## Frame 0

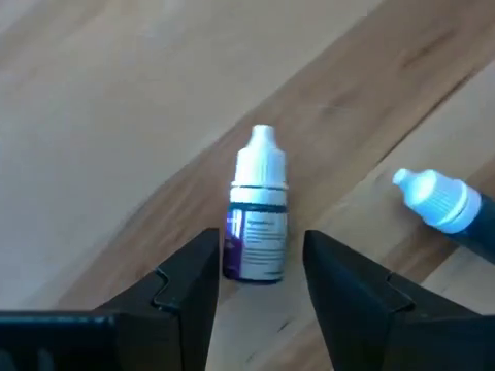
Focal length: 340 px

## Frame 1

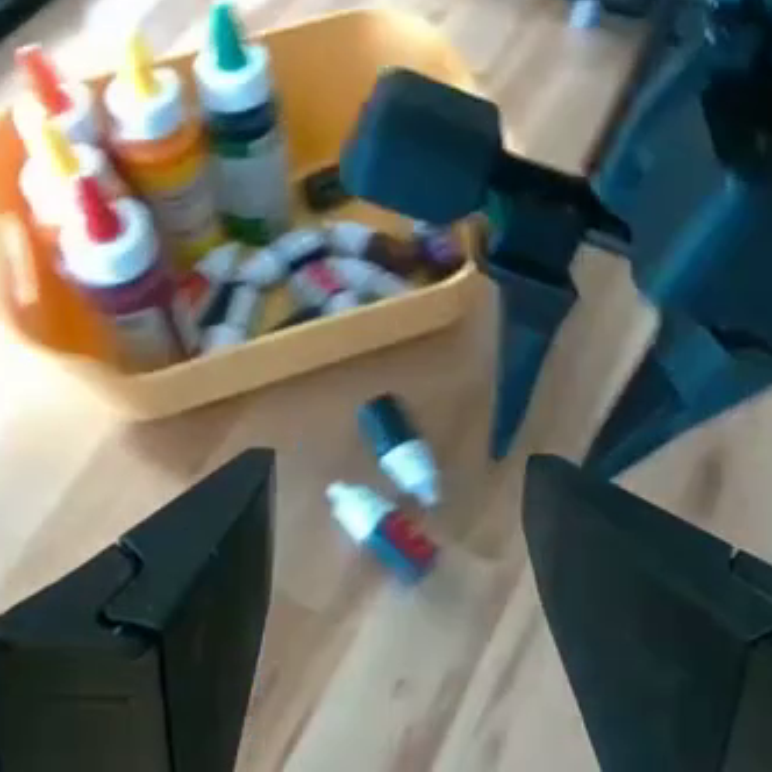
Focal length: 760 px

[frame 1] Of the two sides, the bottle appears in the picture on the left.
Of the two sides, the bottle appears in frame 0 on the right.
